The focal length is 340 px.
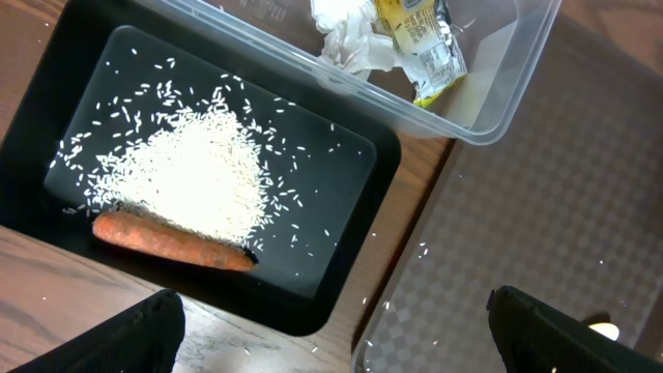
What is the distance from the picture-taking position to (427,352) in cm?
32.6

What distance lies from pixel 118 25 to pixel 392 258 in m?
0.312

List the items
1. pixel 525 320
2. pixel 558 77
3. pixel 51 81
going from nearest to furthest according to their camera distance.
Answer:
pixel 525 320, pixel 51 81, pixel 558 77

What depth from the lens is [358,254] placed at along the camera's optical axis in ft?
0.959

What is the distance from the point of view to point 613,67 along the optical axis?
0.338 m

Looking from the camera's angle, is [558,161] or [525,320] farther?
[558,161]

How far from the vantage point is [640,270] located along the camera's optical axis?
35.2 cm

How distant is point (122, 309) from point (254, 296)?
113 mm

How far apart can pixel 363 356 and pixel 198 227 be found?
0.635 ft

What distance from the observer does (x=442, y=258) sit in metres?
0.323

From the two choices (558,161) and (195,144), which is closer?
(195,144)

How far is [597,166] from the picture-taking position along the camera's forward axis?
0.341 meters

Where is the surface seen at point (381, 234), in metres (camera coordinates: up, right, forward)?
(-0.044, 0.045, 0.317)

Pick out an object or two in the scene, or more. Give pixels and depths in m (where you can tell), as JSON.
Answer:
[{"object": "yellow-green snack wrapper", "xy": [421, 47], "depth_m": 0.282}, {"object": "clear plastic tub", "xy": [497, 103]}]

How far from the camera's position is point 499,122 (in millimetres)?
221

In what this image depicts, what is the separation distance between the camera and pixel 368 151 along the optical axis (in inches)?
12.19

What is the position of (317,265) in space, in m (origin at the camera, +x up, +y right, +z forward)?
(-0.072, -0.015, 0.308)

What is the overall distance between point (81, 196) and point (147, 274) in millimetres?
88
